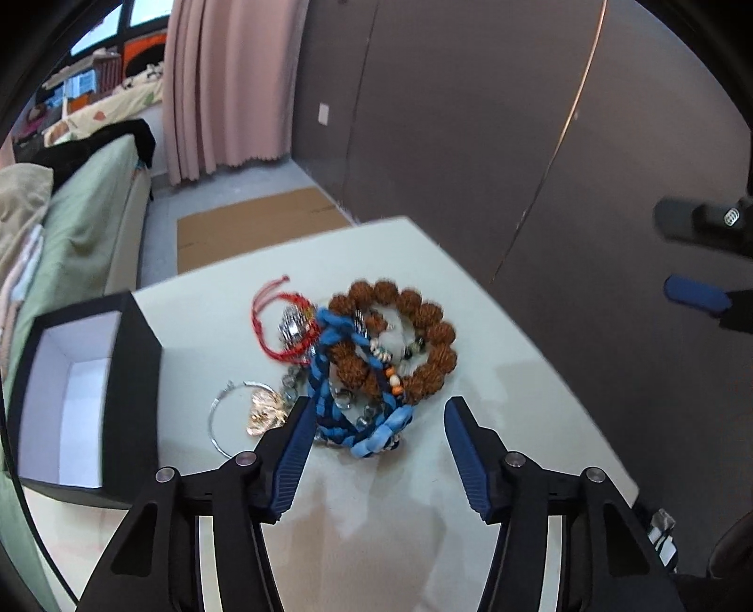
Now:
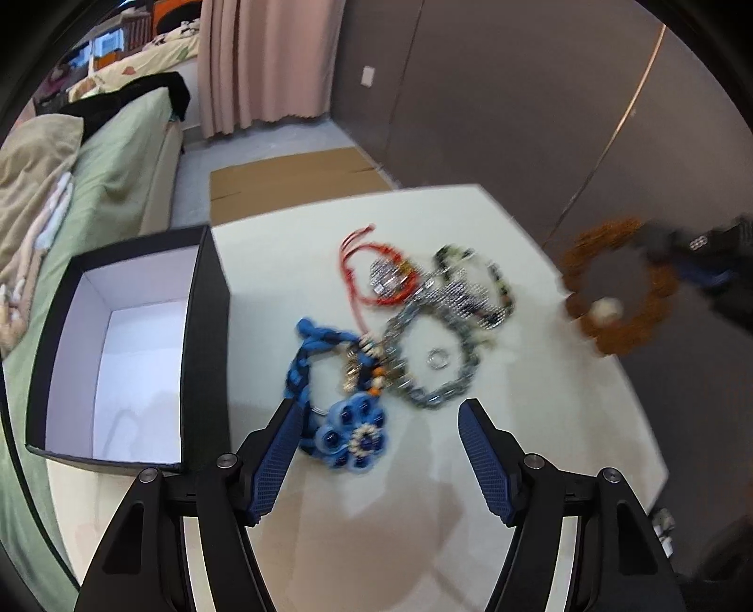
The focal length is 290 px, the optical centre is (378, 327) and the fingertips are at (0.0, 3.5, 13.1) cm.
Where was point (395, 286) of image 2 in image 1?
[299, 335]
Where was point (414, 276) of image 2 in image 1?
[315, 324]
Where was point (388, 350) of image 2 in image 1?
[288, 399]
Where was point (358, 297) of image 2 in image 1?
[266, 349]
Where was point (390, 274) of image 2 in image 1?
[297, 323]
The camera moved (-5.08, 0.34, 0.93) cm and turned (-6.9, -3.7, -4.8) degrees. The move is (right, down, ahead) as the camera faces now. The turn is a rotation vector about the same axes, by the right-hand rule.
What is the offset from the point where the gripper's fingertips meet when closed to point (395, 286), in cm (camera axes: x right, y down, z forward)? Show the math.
In image 1: (299, 335)
Lens distortion: small
With the camera's turn undone = (299, 335) rotated by (6.9, 3.7, 4.8) degrees = (320, 294)
Parallax in x = 320 - 395 = -75 px
Pixels from centre = 320 - 378 = -58 px
Depth = (focal length * move right - pixels from centre * move ahead) / parallax = (290 * (-5.08) - (-58) * 0.93) / (-75) = (-1473.2 - (-53.94)) / (-75) = -1419.26 / (-75) = 18.9 cm
Right of the camera = (x - centre x) * depth / focal length = (395 - 378) * 18.9 / 290 = 1.1 cm
Down from the camera = (y - centre y) * depth / focal length = (286 - 327) * 18.9 / 290 = -2.7 cm
Offset = (right, down, depth) - fingertips = (1.1, -2.7, 18.9) - (0.0, 3.5, 13.1) = (1.1, -6.2, 5.8) cm
If I closed now, would that point be between the fingertips? no
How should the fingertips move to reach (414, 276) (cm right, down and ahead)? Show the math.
In image 1: (315, 324)
Lens distortion: small
With the camera's turn undone = (315, 324) rotated by (6.9, 3.7, 4.8) degrees = (336, 285)
Parallax in x = 336 - 414 = -78 px
Pixels from centre = 336 - 378 = -42 px
Depth = (focal length * move right - pixels from centre * move ahead) / parallax = (290 * (-5.08) - (-42) * 0.93) / (-78) = (-1473.2 - (-39.06)) / (-78) = -1434.14 / (-78) = 18.4 cm
Right of the camera = (x - centre x) * depth / focal length = (414 - 378) * 18.4 / 290 = 2.3 cm
Down from the camera = (y - centre y) * depth / focal length = (276 - 327) * 18.4 / 290 = -3.2 cm
Offset = (right, down, depth) - fingertips = (2.3, -3.2, 18.4) - (0.0, 3.5, 13.1) = (2.3, -6.7, 5.3) cm
If I closed now, would that point be between the fingertips? no
